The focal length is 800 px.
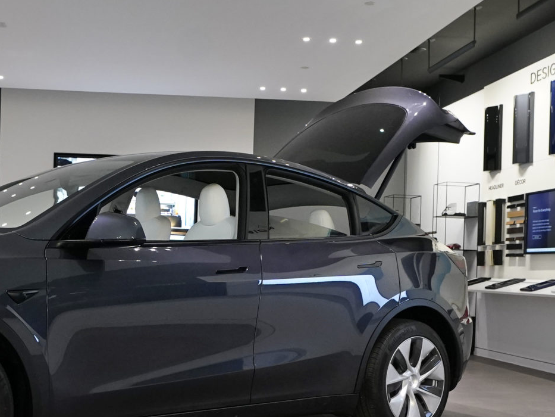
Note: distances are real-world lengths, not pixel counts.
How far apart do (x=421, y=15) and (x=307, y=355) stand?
5.70 meters

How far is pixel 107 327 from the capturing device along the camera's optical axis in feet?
9.85

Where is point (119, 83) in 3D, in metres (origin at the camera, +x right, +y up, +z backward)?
(-2.33, 1.82, -11.60)

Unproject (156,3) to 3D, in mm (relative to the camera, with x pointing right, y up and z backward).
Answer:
(-1225, 2039, -7980)

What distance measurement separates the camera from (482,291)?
9155 mm

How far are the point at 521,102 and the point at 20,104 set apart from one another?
7.35 m

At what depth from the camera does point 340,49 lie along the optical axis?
32.4ft

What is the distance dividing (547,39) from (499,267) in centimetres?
267

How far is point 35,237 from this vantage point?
9.68ft

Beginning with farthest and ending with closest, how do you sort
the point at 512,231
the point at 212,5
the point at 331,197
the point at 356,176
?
the point at 512,231 > the point at 212,5 > the point at 356,176 > the point at 331,197

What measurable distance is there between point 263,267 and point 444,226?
8443 mm

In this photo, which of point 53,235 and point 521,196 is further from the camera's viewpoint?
point 521,196

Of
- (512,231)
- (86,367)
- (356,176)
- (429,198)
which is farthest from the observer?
(429,198)

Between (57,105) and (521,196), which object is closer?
(521,196)

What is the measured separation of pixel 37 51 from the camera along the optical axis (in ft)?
32.2

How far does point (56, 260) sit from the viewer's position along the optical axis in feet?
9.64

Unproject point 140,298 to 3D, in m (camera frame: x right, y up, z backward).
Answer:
(-0.54, -0.36, -3.11)

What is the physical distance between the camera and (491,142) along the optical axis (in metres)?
10.4

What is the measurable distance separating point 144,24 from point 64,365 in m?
6.38

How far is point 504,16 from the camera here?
9.70 m

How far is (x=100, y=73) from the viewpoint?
1099 cm

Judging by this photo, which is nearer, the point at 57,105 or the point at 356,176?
the point at 356,176

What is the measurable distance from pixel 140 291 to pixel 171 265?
196 mm
